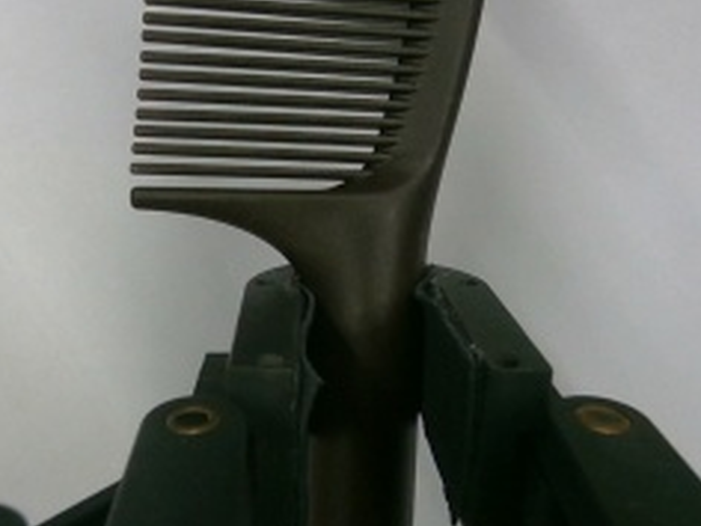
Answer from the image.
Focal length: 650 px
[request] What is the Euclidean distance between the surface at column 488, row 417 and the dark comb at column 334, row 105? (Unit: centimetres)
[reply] 4.8cm
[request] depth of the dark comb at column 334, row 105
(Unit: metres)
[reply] 0.094m
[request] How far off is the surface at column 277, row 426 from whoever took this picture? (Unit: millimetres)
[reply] 73mm
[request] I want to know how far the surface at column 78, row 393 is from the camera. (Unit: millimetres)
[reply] 155mm
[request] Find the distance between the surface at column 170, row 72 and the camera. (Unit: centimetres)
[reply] 9.1cm
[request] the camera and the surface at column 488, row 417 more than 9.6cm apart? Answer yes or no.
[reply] no
